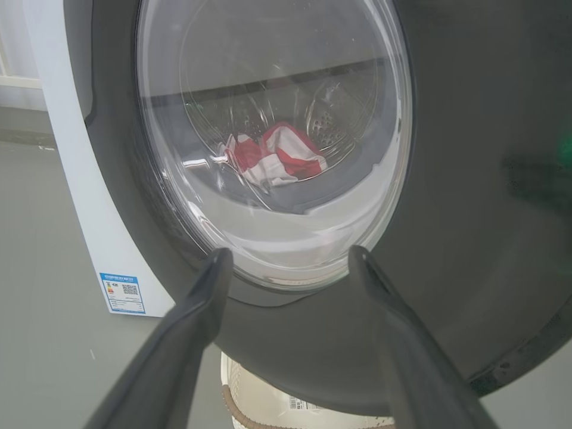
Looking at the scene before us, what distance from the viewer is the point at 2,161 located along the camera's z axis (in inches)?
39.82

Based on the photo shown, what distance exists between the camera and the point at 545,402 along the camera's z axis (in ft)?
1.843

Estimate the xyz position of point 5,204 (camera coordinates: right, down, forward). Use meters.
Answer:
(-0.853, -0.029, 0.852)

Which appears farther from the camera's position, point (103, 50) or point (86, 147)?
point (86, 147)

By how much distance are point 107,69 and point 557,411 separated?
950 millimetres

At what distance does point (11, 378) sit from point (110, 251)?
293 millimetres

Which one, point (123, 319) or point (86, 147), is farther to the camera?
point (123, 319)

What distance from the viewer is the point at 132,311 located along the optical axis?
0.607m

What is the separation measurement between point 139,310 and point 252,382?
0.275 m

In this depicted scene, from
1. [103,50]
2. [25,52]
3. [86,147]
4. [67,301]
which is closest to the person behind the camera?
[103,50]

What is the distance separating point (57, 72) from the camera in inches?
13.28

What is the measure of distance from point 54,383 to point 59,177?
75.3 centimetres

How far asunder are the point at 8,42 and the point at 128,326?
40.29 inches

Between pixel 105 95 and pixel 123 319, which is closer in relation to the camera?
pixel 105 95

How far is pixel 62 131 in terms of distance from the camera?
38.1cm

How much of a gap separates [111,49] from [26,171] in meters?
1.010

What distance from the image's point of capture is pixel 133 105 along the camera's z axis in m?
0.329

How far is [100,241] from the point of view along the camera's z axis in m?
0.492

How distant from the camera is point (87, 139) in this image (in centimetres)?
38.4

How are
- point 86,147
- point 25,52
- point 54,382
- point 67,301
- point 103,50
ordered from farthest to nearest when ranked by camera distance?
point 25,52
point 67,301
point 54,382
point 86,147
point 103,50

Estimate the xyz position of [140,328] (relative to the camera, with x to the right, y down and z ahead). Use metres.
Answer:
(-0.305, 0.240, 0.611)

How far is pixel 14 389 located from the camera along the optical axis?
48.4cm

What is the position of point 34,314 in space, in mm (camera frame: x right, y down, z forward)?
(-534, 213, 602)
